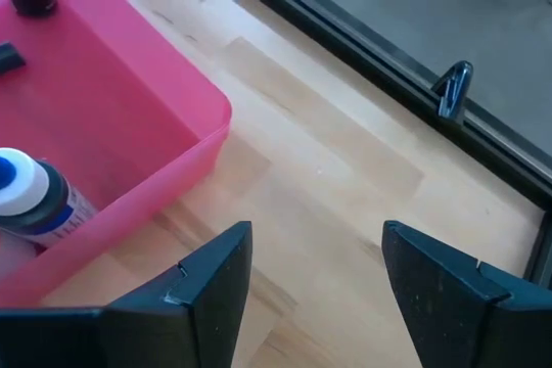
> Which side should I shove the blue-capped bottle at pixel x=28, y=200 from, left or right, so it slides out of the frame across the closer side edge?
right
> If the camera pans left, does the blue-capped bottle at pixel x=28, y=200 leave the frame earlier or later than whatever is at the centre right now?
later
